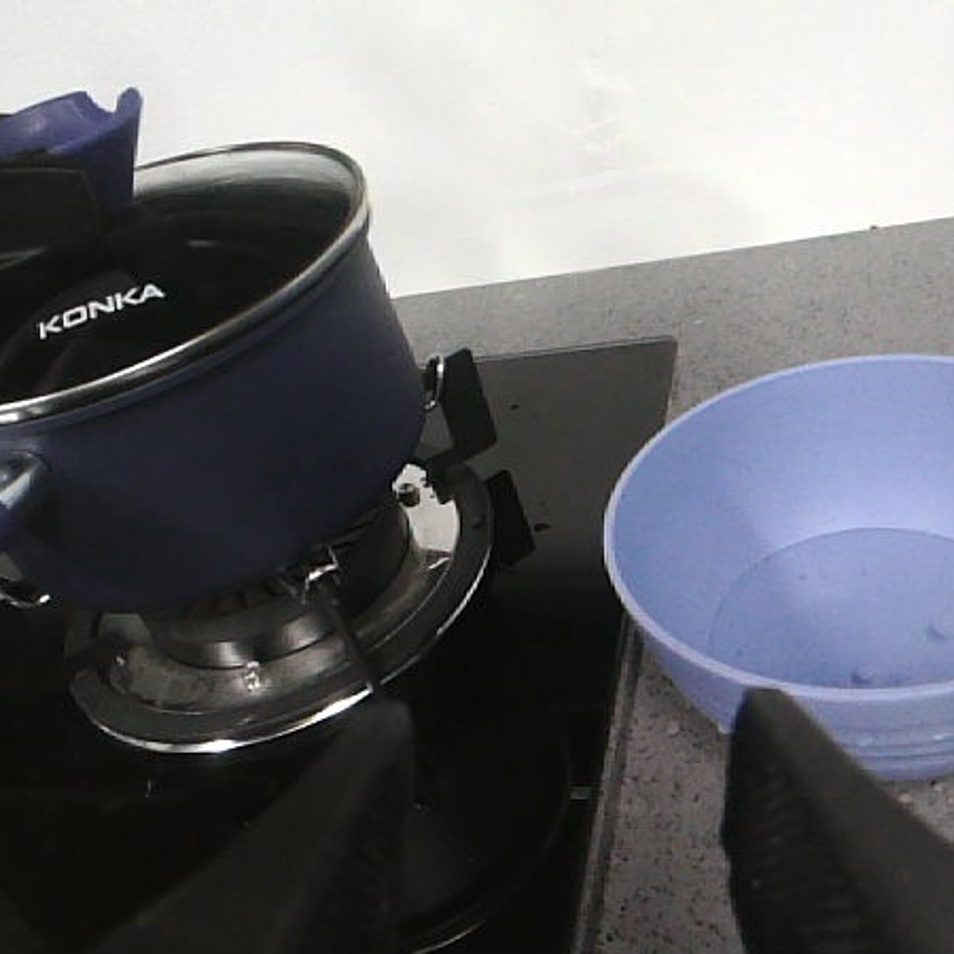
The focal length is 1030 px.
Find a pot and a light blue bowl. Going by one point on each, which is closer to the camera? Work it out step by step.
Pot: pixel (177, 397), depth ≈ 29.5 cm
Light blue bowl: pixel (906, 541), depth ≈ 36.0 cm
Depths: 29.5 < 36.0
Closer to the camera: pot
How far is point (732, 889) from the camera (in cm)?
11.4
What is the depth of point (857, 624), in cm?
34.0
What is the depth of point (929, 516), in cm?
35.8
